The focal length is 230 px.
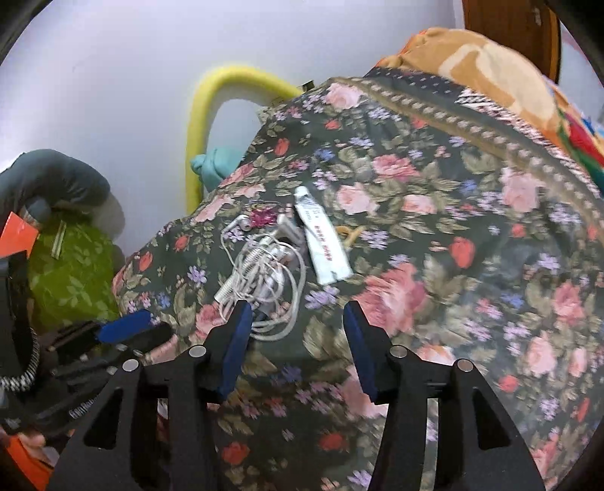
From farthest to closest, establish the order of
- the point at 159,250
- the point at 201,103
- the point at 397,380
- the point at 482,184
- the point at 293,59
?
1. the point at 293,59
2. the point at 201,103
3. the point at 159,250
4. the point at 482,184
5. the point at 397,380

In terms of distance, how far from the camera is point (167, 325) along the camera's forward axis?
6.07 inches

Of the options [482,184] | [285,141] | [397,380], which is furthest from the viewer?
[285,141]

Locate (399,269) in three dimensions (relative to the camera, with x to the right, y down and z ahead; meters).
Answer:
(0.082, 0.015, 0.170)

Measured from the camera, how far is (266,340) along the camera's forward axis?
17.3 centimetres

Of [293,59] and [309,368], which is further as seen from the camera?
[293,59]

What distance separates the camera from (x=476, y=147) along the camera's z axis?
198 mm

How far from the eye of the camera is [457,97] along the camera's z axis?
0.707 ft

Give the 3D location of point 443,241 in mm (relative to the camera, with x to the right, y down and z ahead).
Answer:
(128, -7, 171)

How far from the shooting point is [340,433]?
140 millimetres

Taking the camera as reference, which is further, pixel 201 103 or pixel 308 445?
pixel 201 103

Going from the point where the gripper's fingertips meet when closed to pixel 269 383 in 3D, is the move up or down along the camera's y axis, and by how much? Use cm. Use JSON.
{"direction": "down", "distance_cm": 6.1}

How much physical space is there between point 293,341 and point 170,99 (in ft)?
2.721

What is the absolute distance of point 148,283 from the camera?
259 millimetres

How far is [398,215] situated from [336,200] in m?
0.069

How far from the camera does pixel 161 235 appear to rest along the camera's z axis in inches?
11.45

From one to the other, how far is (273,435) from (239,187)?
267mm

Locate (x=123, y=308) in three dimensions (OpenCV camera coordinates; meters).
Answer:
(-0.226, 0.078, 0.241)

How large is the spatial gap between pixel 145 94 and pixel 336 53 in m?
0.857

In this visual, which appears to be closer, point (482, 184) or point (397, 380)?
point (397, 380)

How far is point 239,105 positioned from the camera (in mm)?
754

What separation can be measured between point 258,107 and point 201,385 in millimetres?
973

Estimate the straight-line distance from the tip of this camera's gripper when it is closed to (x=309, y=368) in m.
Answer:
0.054

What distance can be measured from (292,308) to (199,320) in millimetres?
99

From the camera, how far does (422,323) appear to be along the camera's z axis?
0.161m

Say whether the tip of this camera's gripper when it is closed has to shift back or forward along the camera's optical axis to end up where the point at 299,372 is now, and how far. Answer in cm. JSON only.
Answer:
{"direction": "forward", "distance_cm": 2.2}

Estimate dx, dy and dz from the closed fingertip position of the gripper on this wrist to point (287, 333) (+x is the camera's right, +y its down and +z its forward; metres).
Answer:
(-0.007, 0.028, 0.043)
